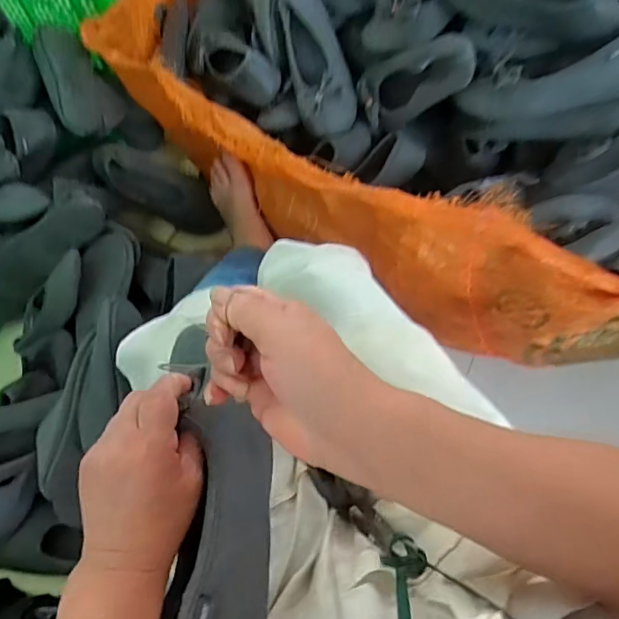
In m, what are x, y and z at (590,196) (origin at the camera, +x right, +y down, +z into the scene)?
(0.375, -0.151, 0.710)

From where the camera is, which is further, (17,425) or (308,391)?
(17,425)

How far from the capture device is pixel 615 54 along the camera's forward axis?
2.212ft

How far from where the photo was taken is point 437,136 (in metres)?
0.90

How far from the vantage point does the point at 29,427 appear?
2.384ft

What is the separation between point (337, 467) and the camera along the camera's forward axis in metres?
0.28

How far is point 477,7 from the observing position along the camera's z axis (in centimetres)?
75.5

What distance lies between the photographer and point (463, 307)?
0.73m

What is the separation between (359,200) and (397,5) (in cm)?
34.1

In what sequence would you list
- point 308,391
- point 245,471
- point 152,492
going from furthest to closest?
point 245,471 > point 152,492 > point 308,391

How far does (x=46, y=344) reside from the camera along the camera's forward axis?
81.4cm

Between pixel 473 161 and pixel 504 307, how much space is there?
0.27 metres

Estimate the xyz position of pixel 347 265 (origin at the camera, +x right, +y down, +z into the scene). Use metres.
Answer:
(0.040, -0.046, 0.559)

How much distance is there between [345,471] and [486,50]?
0.72 metres

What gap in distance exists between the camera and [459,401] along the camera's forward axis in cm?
47.8

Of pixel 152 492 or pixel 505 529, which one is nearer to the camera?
pixel 505 529

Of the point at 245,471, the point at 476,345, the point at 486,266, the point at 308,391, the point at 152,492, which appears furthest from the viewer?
the point at 476,345

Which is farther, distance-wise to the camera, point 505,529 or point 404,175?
point 404,175

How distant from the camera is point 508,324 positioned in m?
0.70

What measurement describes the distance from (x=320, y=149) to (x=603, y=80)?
39.7 cm

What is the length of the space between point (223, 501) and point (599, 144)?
0.69 m

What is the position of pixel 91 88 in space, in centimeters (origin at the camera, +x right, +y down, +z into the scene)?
(-38.3, -38.9, 93.4)

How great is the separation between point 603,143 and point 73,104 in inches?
33.14
